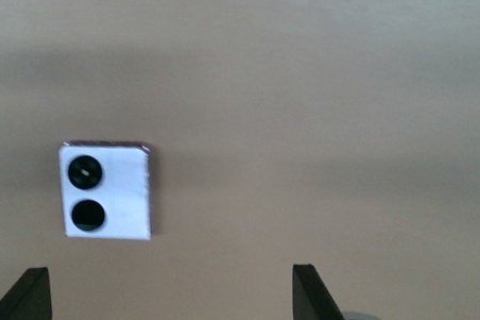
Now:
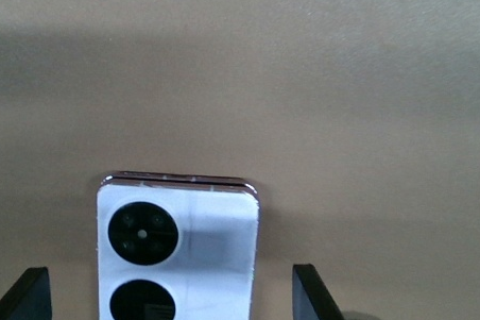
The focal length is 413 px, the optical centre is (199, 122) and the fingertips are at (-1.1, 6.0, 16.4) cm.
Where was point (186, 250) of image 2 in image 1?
[109, 181]
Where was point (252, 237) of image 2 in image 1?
[144, 172]
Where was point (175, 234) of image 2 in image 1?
[102, 172]
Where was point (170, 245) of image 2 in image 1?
[100, 178]
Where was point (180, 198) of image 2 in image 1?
[104, 152]
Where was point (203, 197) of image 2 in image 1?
[115, 152]
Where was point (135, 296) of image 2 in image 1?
[84, 208]
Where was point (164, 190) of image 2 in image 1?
[95, 149]
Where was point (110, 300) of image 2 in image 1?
[70, 211]
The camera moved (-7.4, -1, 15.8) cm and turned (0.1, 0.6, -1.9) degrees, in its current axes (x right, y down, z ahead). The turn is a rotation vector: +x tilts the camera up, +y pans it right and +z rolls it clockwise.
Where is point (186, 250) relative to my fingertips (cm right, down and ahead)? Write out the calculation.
Same point in image 1: (109, 181)
Lens distortion: small
Without the rotation = (109, 181) rotated by (-0.1, -0.6, 1.9) degrees = (103, 179)
Shift in x = 103 - 186 = -83 px
Pixels from centre = 103 - 199 = -96 px
Depth = (focal length * move right - pixels from centre * move ahead) / shift = (413 * (-7.4) - (-96) * 15.8) / (-83) = (-3056.2 - (-1516.8)) / (-83) = -1539.4 / (-83) = 18.5 cm
Right of the camera = (x - centre x) * depth / focal length = (186 - 199) * 18.5 / 413 = -0.6 cm
Down from the camera = (y - centre y) * depth / focal length = (250 - 122) * 18.5 / 413 = 5.7 cm
From the fingertips = (right, down, depth) - fingertips = (-0.6, 5.7, 18.5) - (-1.1, 6.0, 16.4) = (0.5, -0.3, 2.1) cm
Would the fingertips close on that exact spot? no
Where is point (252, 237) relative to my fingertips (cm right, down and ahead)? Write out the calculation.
Same point in image 1: (144, 172)
Lens distortion: small
Without the rotation = (144, 172) rotated by (-0.1, -0.6, 1.9) degrees = (138, 171)
Shift in x = 138 - 252 = -114 px
Pixels from centre = 138 - 199 = -61 px
Depth = (focal length * move right - pixels from centre * move ahead) / shift = (413 * (-7.4) - (-61) * 15.8) / (-114) = (-3056.2 - (-963.8)) / (-114) = -2092.4 / (-114) = 18.4 cm
Right of the camera = (x - centre x) * depth / focal length = (252 - 199) * 18.4 / 413 = 2.4 cm
Down from the camera = (y - centre y) * depth / focal length = (237 - 122) * 18.4 / 413 = 5.1 cm
From the fingertips = (right, down, depth) - fingertips = (2.4, 5.1, 18.4) - (-1.1, 6.0, 16.4) = (3.5, -0.9, 2.0) cm
Would the fingertips close on that exact spot? no
